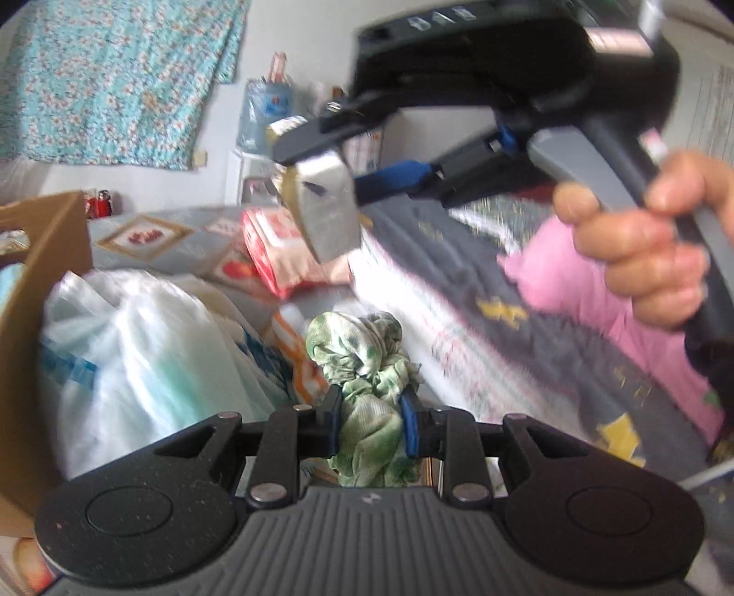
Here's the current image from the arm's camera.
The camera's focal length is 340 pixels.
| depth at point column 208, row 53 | 118.4 centimetres |
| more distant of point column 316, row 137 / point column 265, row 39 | point column 265, row 39 |
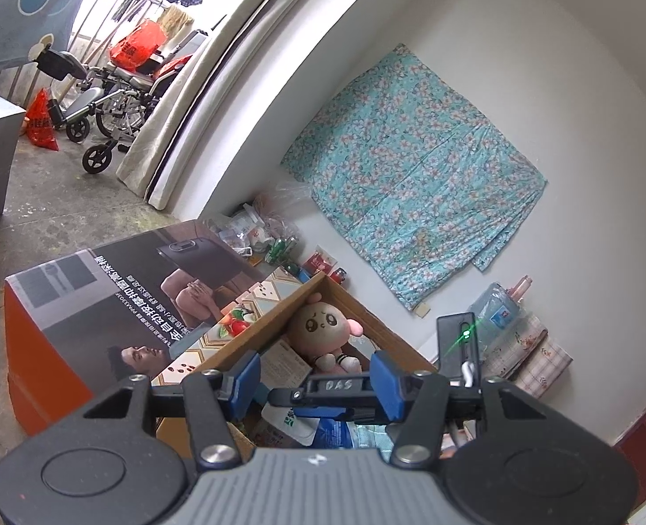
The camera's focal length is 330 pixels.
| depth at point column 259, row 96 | 142.3 centimetres |
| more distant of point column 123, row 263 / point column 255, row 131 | point column 255, row 131 |
